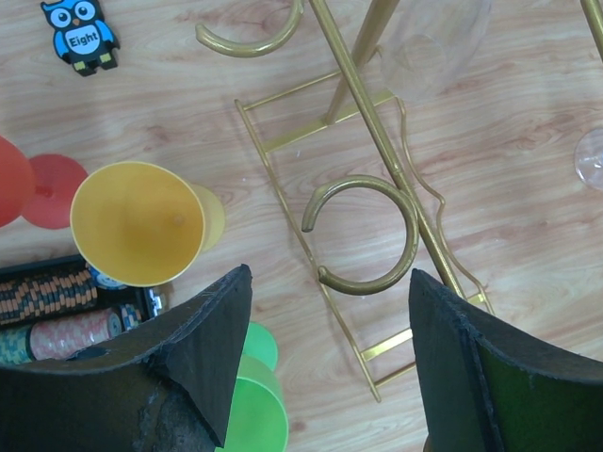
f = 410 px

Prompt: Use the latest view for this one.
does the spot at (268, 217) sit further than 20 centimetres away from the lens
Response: Yes

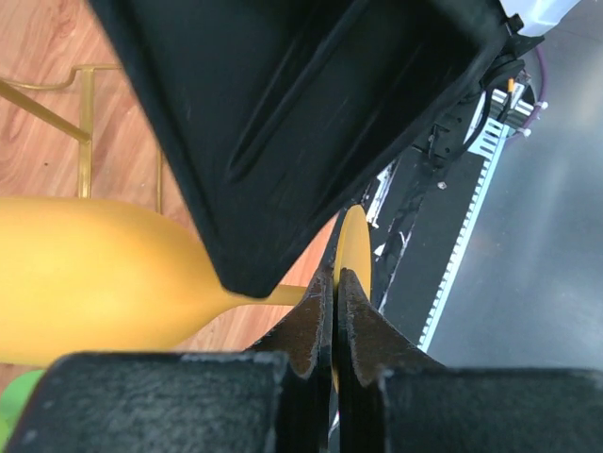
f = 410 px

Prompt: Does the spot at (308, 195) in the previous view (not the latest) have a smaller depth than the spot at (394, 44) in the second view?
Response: No

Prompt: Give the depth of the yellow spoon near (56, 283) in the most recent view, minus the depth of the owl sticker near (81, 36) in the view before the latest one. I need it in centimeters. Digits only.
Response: -24.7

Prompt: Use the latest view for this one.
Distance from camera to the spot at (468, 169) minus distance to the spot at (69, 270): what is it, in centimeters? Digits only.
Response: 30.2

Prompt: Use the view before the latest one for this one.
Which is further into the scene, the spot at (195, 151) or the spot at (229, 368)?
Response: spot at (195, 151)

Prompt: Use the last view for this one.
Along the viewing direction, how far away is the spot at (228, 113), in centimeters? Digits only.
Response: 7.4

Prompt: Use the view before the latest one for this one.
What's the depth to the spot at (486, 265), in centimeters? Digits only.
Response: 46.4

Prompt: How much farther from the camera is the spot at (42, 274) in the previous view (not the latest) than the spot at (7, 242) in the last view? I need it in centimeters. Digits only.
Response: 23.4

